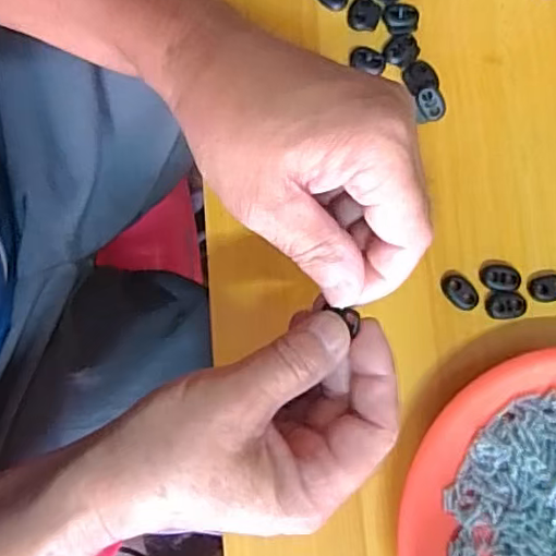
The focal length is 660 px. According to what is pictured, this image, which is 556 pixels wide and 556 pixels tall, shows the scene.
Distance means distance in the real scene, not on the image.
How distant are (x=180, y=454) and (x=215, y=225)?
160mm

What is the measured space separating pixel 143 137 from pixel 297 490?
0.305 m

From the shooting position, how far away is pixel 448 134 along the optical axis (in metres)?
0.389

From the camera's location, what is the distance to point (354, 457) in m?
0.261

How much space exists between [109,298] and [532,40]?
0.329m

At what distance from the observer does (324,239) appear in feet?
0.849

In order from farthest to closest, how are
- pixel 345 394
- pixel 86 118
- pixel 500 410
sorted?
pixel 86 118 > pixel 500 410 > pixel 345 394

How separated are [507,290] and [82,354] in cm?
26.7

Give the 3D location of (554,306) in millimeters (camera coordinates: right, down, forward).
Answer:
(155, 15, 379)

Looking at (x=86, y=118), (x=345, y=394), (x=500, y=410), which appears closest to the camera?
(x=345, y=394)

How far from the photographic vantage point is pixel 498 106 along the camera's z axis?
1.295 ft

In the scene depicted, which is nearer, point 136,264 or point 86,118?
point 86,118

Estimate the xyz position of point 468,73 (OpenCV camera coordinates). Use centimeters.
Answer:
(11.4, -12.4, 39.5)

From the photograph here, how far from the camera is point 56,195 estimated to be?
432 millimetres

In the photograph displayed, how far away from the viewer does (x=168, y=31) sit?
246 millimetres

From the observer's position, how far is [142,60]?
0.254m

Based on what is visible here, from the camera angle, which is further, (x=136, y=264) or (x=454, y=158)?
(x=136, y=264)

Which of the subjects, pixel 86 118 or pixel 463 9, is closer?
pixel 463 9

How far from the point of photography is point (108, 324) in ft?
1.486

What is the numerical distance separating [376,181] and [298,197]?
30 mm

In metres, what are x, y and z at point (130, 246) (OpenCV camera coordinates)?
(-0.128, -0.028, 0.560)

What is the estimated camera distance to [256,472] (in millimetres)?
254

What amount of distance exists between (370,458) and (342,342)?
0.047 meters
